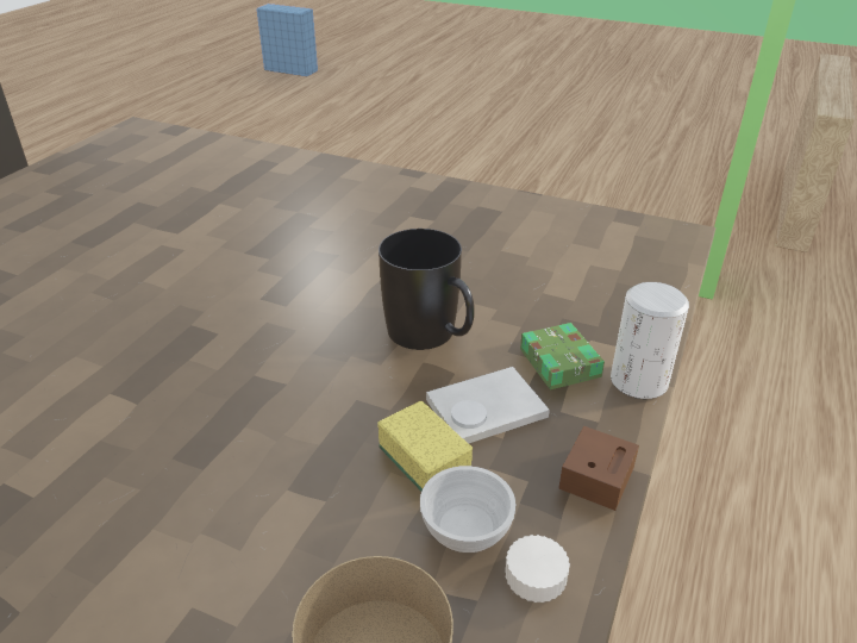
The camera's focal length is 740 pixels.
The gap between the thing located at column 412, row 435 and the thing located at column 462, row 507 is 0.4in.
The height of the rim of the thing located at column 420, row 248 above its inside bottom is 4.5in.
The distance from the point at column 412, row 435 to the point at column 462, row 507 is 3.5in.
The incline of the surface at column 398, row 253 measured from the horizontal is 89°.
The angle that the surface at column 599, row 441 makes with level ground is 0°.
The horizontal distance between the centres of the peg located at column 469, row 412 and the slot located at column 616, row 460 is 6.5in.
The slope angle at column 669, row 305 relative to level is 1°.
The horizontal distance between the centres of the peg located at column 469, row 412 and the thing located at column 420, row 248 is 7.2in.
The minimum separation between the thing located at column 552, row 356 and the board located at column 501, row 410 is 1.0in.
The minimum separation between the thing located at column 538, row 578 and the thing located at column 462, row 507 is 0.4in.
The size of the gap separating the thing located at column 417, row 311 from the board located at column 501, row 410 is 2.2in.
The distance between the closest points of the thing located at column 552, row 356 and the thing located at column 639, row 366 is 0.4in.
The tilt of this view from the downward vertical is 54°.
